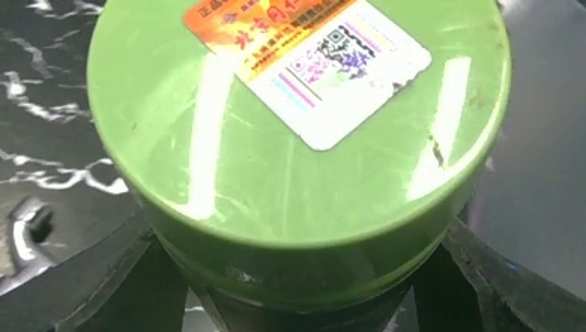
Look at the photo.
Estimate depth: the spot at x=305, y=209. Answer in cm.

Approx. 6.6 cm

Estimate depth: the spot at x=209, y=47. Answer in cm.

Approx. 7.4 cm

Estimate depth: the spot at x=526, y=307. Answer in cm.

Approx. 8.4 cm

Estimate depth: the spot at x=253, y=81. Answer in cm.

Approx. 7.2 cm

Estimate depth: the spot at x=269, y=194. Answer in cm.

Approx. 6.7 cm

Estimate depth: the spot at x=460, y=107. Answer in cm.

Approx. 6.9 cm

